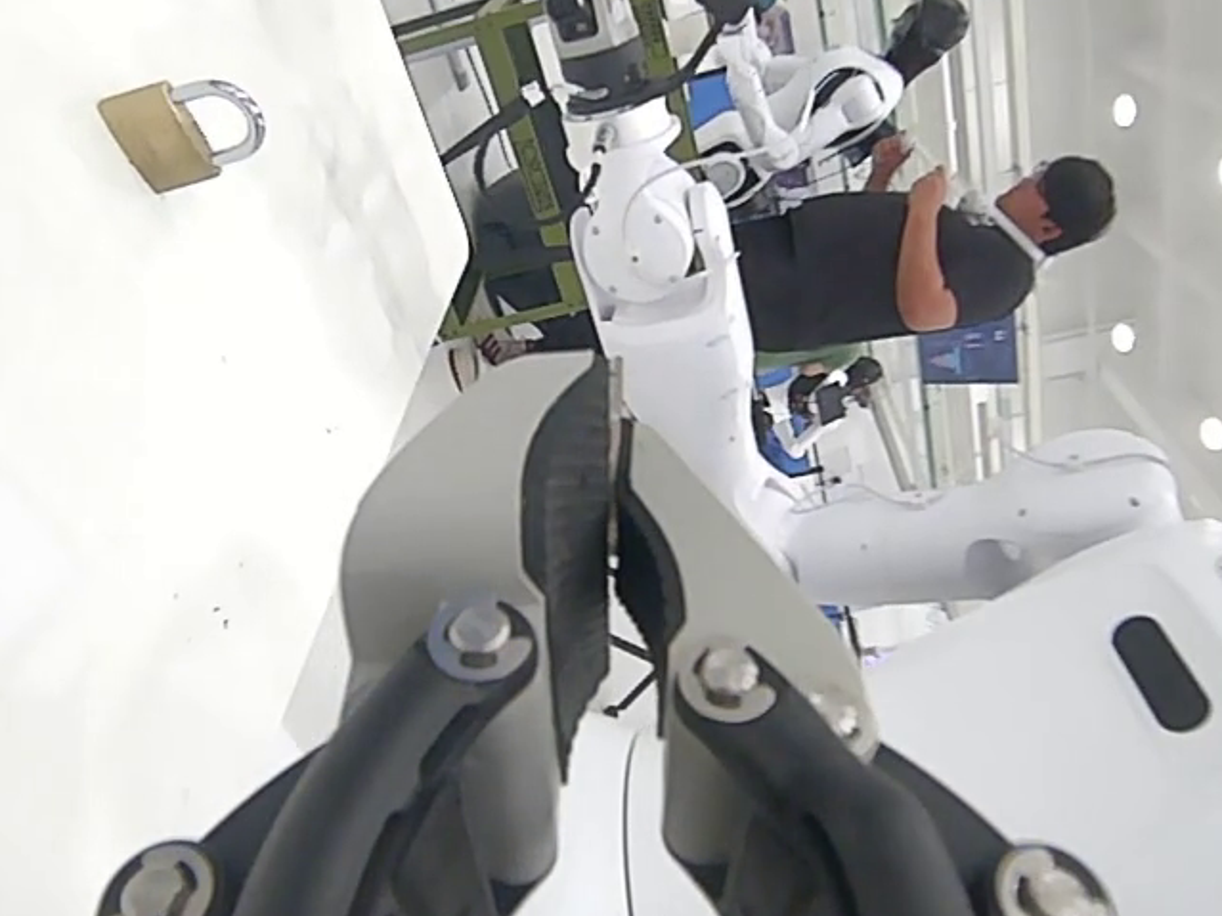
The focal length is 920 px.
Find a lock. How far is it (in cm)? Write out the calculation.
Position in the image: (153, 129)
Endpoints: (172, 86), (203, 180)
Size in pixels = √((203 − 172)² + (180 − 86)²) = 99 px
Physical size ≈ 4.1 cm
Depth = focal length × physical size / size in pixels = 920 × 4.1 / 99 = 38.1 cm
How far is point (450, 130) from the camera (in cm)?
260.8
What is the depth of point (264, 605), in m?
0.432
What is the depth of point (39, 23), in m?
0.356
